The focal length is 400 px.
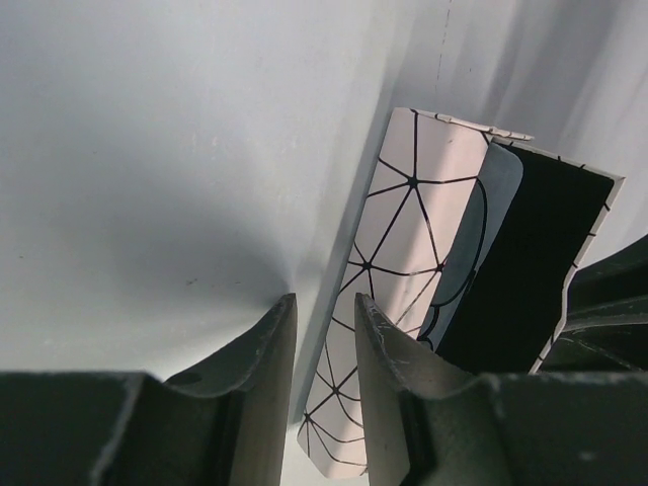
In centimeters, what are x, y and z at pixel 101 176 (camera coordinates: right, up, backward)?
(-5.3, 1.6, -9.2)

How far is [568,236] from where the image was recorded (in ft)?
0.48

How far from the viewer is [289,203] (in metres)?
0.13

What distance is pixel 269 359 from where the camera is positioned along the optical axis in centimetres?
8.5

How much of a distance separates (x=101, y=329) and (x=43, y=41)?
71 millimetres

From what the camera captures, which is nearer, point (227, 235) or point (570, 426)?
point (570, 426)

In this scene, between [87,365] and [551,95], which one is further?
[551,95]

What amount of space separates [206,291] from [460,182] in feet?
0.29

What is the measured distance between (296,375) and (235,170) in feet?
0.33

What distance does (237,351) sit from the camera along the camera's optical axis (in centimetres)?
9.0

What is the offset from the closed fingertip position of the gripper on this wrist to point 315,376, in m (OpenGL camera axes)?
(-0.003, -0.039, -0.024)

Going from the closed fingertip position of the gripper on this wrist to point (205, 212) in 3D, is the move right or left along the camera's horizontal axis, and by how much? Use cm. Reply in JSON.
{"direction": "left", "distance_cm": 3.3}

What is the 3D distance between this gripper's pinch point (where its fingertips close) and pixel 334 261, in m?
0.01

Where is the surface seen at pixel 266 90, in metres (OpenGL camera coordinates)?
(-0.016, 0.042, -0.106)

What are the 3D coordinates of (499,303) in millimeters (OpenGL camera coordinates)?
(75, -25, -172)

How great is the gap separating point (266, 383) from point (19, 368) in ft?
0.23

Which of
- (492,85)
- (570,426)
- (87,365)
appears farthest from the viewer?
(492,85)

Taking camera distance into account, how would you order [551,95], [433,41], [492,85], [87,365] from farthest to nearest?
[551,95] > [492,85] > [433,41] > [87,365]

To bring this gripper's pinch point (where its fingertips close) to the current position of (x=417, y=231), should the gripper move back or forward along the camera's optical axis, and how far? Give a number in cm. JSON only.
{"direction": "back", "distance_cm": 1.9}

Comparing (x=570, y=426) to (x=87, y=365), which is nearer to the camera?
(x=570, y=426)

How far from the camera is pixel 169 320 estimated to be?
0.396ft

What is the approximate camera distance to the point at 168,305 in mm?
118

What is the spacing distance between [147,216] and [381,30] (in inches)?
3.44

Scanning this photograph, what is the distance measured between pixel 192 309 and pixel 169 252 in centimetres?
2.3

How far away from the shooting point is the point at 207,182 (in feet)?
0.35

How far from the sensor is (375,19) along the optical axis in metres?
0.12

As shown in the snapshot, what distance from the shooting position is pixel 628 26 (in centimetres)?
21.1
